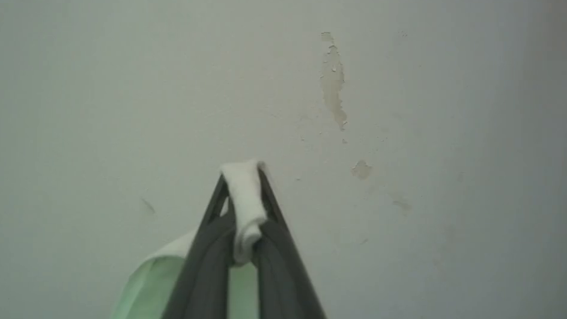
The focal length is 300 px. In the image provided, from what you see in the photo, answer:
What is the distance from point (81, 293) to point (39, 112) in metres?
0.151

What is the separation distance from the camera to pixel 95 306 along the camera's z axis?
21.2cm

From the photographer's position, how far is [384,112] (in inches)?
11.84

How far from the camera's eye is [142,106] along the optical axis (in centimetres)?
23.9

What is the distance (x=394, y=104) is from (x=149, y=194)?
0.242m

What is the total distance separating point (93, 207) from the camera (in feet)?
0.732

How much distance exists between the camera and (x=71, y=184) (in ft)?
0.729

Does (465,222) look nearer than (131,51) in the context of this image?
No

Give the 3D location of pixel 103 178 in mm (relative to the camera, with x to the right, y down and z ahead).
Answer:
(-146, 16, 229)

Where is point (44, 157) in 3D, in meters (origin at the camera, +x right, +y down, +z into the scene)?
(-0.196, 0.000, 0.224)

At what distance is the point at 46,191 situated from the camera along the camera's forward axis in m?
0.218

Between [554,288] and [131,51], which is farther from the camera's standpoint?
[554,288]

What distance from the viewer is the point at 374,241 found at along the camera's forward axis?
263mm

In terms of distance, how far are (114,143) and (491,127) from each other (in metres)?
0.363

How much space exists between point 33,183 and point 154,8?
0.583 feet

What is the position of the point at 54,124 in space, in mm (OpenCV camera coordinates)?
(-193, -28, 229)

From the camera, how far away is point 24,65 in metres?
0.225

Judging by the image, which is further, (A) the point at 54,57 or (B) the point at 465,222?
(B) the point at 465,222

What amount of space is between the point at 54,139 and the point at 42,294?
12.0cm

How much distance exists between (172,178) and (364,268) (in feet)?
0.571

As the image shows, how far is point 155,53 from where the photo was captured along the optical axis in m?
0.243
